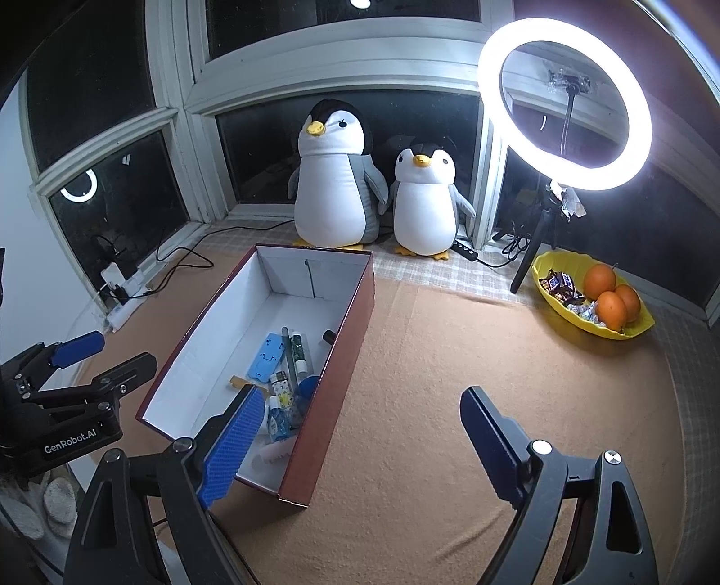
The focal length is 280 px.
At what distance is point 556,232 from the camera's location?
1.594 ft

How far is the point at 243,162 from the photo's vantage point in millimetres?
628

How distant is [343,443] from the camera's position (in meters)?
0.295

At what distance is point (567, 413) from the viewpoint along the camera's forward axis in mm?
285

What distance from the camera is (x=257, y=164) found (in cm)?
62.1

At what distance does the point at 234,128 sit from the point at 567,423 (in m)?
0.916

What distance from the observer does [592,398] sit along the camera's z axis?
0.290 meters

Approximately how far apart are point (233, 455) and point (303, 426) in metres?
0.135

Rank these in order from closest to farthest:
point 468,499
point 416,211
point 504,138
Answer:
point 468,499 < point 504,138 < point 416,211

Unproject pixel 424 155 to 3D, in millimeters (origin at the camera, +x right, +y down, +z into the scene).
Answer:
(104, -261, 398)

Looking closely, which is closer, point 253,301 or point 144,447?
point 144,447

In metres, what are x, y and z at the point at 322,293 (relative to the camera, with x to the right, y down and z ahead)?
(-0.062, -0.032, 0.447)

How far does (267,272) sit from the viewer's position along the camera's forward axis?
444 millimetres

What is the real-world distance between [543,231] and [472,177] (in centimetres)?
18.4

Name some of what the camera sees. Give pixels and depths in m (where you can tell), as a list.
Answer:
- lit ring light [565,104]
- cardboard box [356,324]
- blue phone stand [267,356]: 0.373 m

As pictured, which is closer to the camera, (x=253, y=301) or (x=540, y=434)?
(x=540, y=434)

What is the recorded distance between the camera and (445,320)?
1.354 feet

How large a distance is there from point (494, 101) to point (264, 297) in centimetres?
49.2
